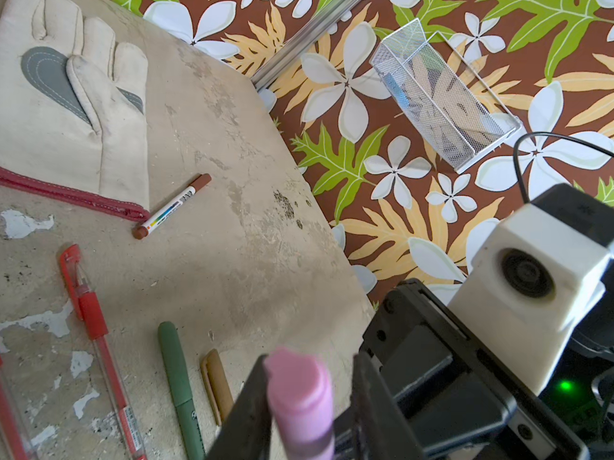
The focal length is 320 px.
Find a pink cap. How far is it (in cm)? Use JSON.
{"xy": [300, 390], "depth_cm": 6.9}
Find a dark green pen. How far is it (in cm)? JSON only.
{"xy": [170, 347], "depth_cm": 24.9}
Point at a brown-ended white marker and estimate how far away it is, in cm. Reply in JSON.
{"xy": [142, 230], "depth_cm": 28.5}
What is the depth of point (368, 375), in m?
0.082
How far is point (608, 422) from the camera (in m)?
0.205
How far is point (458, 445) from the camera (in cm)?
12.3
